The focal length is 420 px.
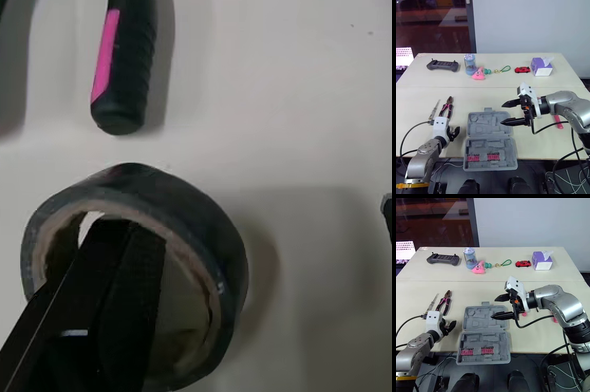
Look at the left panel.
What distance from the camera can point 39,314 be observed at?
68 mm

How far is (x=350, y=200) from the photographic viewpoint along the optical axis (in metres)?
0.10

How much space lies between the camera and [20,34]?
127 millimetres

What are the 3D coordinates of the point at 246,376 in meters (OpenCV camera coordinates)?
(0.011, 0.039, 0.090)

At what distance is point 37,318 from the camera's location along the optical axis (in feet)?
0.22

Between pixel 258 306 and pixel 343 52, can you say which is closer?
pixel 258 306

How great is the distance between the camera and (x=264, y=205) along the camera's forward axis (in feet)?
0.35

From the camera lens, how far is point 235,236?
8.6cm

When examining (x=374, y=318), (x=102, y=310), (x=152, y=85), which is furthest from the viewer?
(x=152, y=85)

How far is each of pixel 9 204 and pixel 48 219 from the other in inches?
1.44

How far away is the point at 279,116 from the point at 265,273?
0.144 feet

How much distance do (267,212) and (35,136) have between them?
0.212 ft

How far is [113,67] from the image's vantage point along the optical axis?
0.357 ft

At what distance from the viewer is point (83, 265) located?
74 mm

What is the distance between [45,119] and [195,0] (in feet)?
0.20

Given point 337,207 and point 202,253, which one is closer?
point 202,253

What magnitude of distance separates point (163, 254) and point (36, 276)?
3.0 cm

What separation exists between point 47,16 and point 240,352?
11.1 centimetres

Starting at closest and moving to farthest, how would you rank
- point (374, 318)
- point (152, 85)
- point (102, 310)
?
point (102, 310) → point (374, 318) → point (152, 85)

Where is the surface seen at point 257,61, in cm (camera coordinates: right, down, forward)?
(1.8, -4.0, 12.2)

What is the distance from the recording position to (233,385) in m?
0.09

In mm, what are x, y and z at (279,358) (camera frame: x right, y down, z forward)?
(18, 36, 92)

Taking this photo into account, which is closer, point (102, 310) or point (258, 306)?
point (102, 310)
